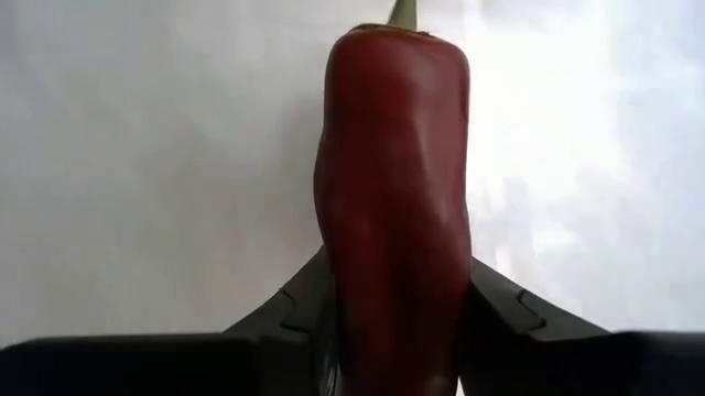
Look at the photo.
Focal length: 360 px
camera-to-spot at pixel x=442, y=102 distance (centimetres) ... 6.9
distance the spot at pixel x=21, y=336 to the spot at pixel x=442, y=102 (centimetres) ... 19.0
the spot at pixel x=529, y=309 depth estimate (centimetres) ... 6.6
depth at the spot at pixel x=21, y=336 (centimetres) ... 14.7
